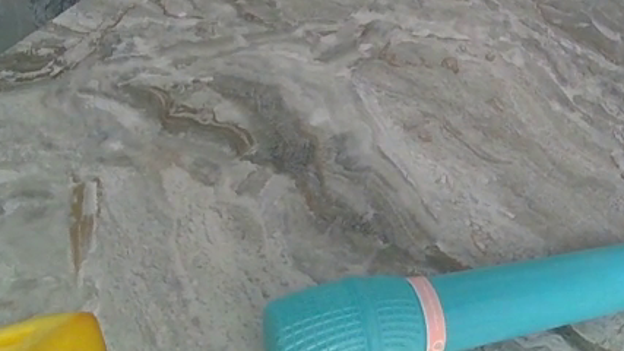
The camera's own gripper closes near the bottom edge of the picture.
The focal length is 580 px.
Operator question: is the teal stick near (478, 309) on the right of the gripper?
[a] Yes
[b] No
a
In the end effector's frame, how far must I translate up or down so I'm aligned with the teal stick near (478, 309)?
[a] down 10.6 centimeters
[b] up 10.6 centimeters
a
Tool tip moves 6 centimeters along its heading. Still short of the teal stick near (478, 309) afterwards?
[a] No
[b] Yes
b
